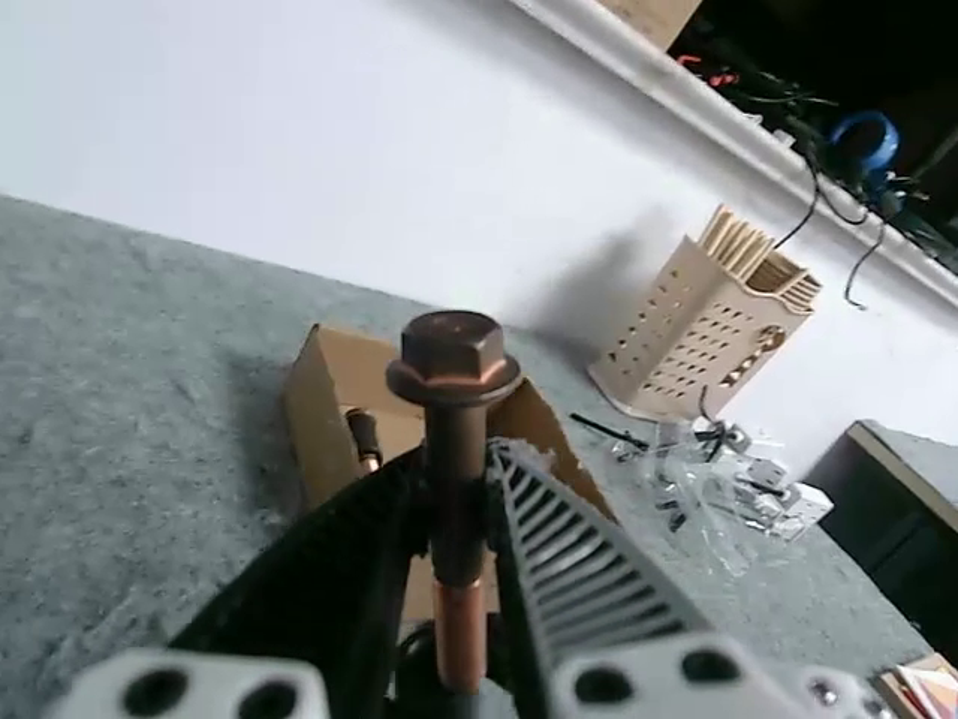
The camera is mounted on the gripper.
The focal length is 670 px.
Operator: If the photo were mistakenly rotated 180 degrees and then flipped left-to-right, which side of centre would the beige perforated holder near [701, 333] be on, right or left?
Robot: right
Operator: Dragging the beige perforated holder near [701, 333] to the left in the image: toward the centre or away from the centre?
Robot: toward the centre
